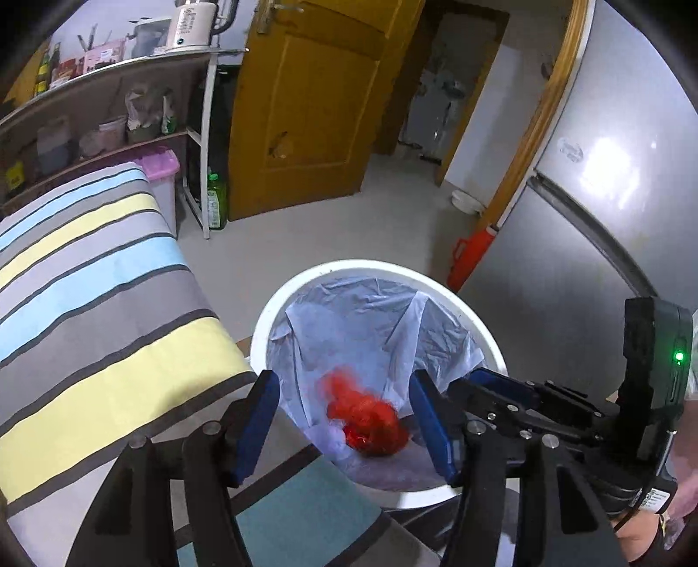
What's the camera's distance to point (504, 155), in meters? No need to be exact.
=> 1.71 m
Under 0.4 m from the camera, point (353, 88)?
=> nope
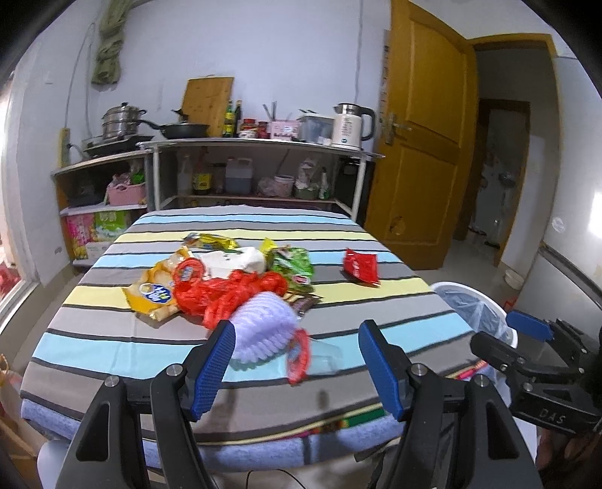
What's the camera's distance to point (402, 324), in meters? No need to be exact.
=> 0.27 m
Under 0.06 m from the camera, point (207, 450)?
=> nope
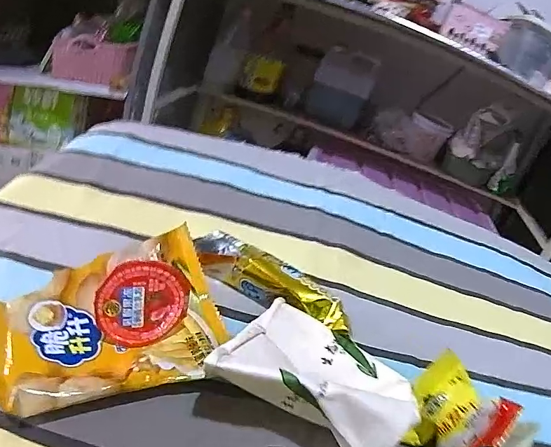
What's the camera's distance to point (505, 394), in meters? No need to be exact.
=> 0.23 m
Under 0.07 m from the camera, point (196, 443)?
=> nope
